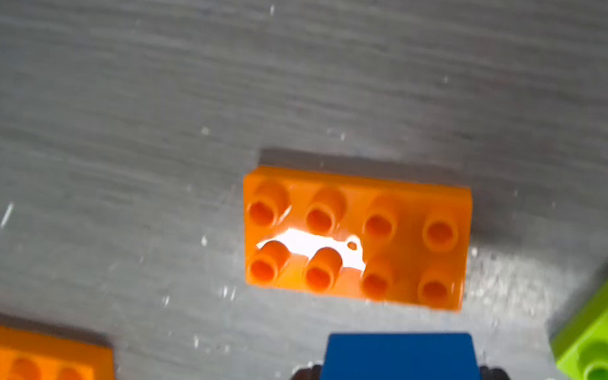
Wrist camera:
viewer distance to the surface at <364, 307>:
0.14 m
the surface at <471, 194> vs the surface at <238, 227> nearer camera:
the surface at <471, 194>
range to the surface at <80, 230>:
0.17 m
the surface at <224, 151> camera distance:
0.14 m
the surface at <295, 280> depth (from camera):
0.13 m
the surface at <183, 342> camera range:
0.17 m
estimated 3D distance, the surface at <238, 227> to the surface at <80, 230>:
0.05 m
